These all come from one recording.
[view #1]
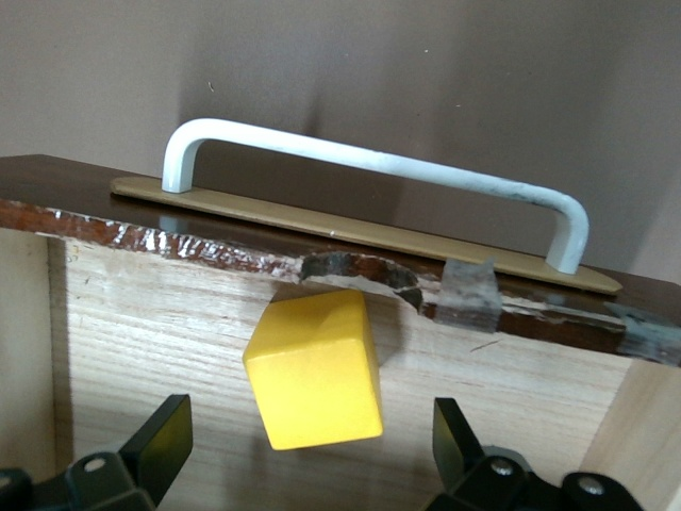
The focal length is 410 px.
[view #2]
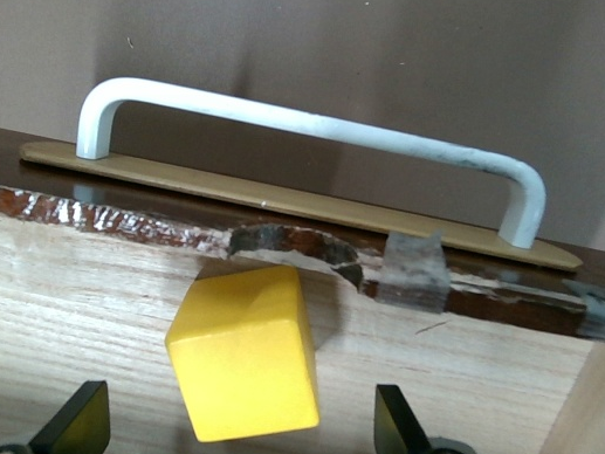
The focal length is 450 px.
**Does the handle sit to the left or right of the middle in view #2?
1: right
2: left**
1: right

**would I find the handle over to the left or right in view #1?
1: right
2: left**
1: right

